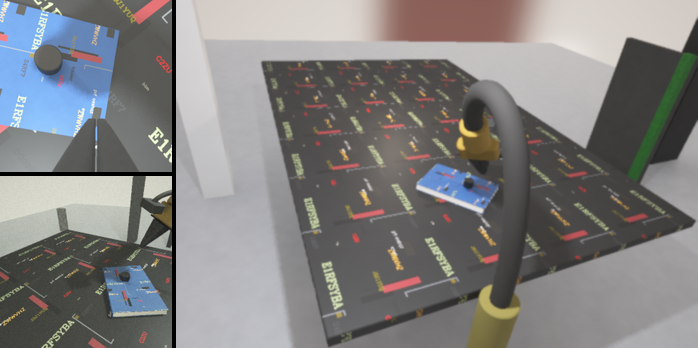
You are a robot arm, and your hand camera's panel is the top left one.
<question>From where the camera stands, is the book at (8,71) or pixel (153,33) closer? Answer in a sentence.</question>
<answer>Of the book at (8,71) and pixel (153,33), the shallower in depth is the book at (8,71).</answer>
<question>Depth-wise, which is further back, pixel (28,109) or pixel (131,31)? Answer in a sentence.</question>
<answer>In terms of distance to the camera, between pixel (28,109) and pixel (131,31) the larger belongs to pixel (131,31).</answer>
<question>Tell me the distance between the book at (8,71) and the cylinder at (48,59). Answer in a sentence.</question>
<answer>Measured in 3D, the distance from the book at (8,71) to the cylinder at (48,59) is 0.055 m.</answer>
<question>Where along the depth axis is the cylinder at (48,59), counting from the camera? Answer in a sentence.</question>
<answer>The distance from the camera to the cylinder at (48,59) is 0.207 m.</answer>
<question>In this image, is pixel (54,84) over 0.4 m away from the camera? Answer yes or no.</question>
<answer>no</answer>
